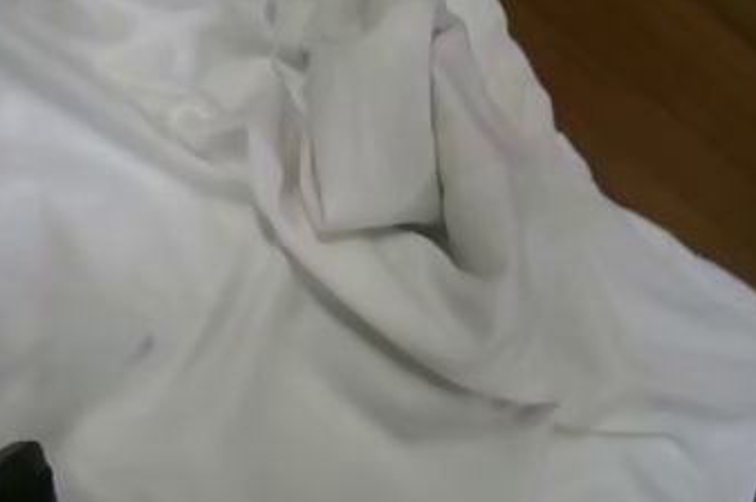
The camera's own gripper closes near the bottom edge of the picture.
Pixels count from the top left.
Operator: Project the fingertip-to-white garment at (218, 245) vector onto the approach axis: how long is it (inches)?
Robot: 4.5 in
Operator: Where does the white garment sit, left or right, with respect to the gripper?
Robot: Left
